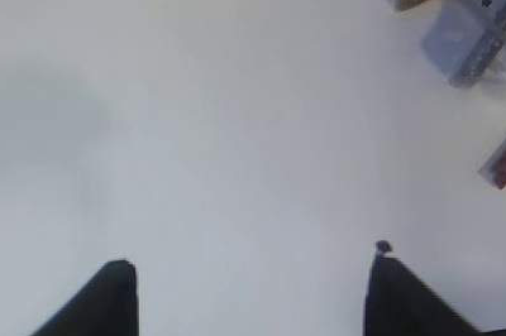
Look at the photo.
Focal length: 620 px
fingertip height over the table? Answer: The tool tip's height over the table is 274 mm.
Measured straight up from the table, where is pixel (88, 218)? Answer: Pixel (88, 218) is 0 mm above the table.
